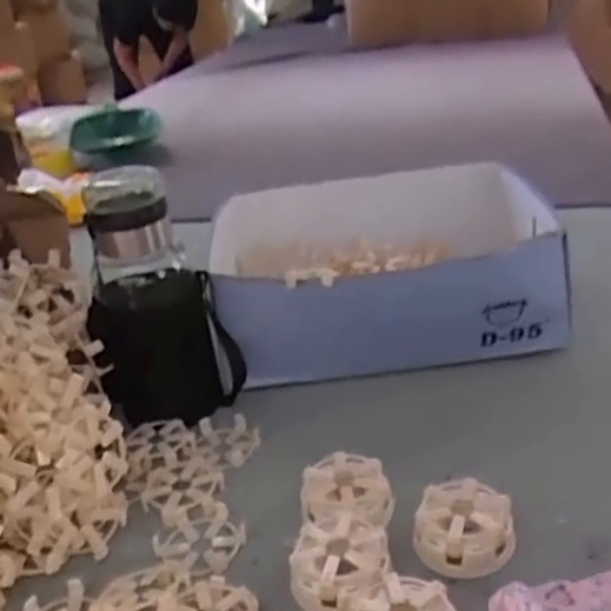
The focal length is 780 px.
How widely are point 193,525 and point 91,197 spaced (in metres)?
0.275

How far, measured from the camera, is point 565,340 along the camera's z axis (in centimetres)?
72.7

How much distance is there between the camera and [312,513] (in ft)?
1.821

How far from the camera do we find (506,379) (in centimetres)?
74.5

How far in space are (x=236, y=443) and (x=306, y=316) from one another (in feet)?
0.414

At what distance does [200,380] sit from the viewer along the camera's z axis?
72.0 centimetres

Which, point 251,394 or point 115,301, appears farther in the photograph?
point 251,394

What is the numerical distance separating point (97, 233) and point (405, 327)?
27.8cm

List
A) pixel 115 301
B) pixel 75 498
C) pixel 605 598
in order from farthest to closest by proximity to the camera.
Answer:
1. pixel 115 301
2. pixel 75 498
3. pixel 605 598

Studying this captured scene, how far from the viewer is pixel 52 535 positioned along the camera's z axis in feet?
1.830

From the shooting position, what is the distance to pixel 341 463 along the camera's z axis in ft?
1.905

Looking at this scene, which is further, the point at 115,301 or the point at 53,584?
the point at 115,301

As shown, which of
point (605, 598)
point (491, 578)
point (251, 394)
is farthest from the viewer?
point (251, 394)

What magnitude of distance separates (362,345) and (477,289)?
116mm

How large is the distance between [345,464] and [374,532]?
0.252 feet

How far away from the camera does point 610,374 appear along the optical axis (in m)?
0.754

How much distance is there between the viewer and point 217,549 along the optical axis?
1.819ft

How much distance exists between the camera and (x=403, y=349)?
2.335 ft

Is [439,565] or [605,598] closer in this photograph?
[605,598]

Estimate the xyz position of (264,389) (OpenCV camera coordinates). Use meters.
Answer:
(-0.039, 0.079, 0.736)

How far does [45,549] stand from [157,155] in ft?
3.873

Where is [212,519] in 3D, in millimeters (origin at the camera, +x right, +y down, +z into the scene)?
(-70, 160, 581)

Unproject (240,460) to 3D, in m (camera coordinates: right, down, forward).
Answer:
(-0.053, 0.128, 0.641)
